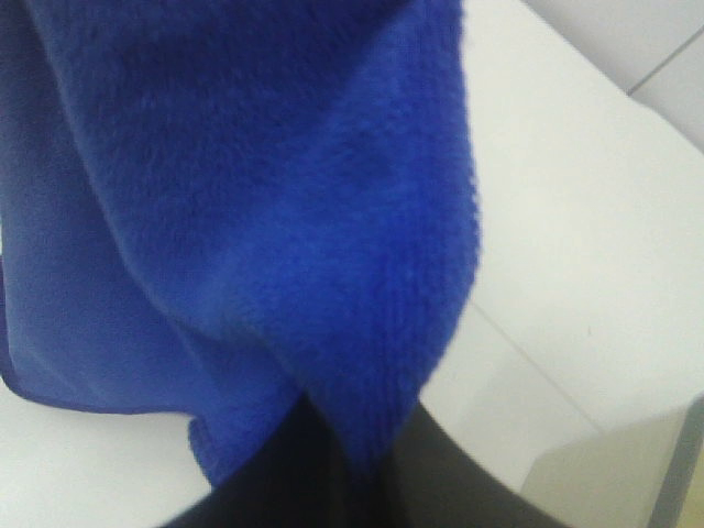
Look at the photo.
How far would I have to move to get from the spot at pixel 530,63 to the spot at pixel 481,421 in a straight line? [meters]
0.471 m

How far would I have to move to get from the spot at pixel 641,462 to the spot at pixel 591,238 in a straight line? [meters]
0.295 m

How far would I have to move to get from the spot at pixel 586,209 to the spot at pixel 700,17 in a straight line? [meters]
0.254 m

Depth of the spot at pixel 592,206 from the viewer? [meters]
0.674 m

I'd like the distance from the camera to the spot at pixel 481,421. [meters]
0.552 m

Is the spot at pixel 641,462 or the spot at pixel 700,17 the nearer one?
The spot at pixel 641,462

